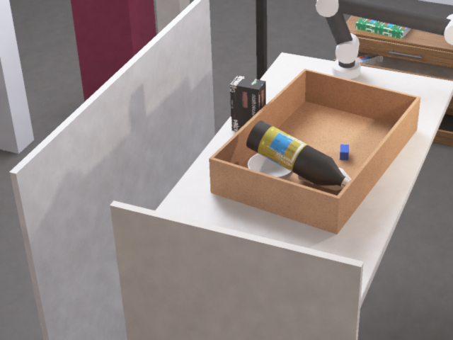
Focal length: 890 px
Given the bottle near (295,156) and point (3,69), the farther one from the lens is point (3,69).
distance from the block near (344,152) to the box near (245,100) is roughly 35 centimetres
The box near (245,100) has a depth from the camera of 276 centimetres.
